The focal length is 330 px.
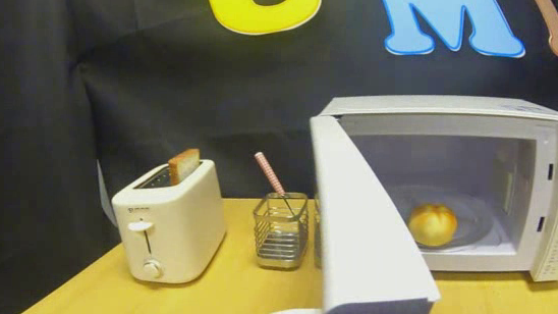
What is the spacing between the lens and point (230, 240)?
57.0 centimetres

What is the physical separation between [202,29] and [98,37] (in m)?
0.31

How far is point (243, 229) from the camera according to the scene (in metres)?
0.60

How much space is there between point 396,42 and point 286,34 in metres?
0.25

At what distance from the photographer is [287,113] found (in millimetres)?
761

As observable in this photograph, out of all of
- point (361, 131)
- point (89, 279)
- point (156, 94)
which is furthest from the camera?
point (156, 94)

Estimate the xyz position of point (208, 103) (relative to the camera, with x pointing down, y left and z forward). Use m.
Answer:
(-0.151, 0.163, 0.792)

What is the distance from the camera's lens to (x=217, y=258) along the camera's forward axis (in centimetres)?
51.3

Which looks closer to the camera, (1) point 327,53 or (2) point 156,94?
(1) point 327,53

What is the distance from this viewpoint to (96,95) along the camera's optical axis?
83.3 cm

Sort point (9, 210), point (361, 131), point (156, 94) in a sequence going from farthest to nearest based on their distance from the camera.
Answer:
point (156, 94) → point (9, 210) → point (361, 131)

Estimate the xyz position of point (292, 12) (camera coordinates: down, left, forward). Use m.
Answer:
(-0.376, -0.061, 0.705)

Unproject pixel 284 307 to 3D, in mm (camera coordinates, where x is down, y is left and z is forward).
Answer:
(208, -18, 378)

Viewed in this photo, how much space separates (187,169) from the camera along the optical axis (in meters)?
0.49

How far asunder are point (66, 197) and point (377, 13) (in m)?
0.93

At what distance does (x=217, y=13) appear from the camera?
0.74m

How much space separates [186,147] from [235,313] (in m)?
0.55

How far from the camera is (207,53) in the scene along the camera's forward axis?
76.4 centimetres

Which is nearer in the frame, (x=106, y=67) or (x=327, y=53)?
(x=327, y=53)

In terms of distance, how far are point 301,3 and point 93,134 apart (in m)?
0.69

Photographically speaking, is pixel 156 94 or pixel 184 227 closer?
pixel 184 227

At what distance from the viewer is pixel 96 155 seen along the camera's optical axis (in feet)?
2.79

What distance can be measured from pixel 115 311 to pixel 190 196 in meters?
0.22
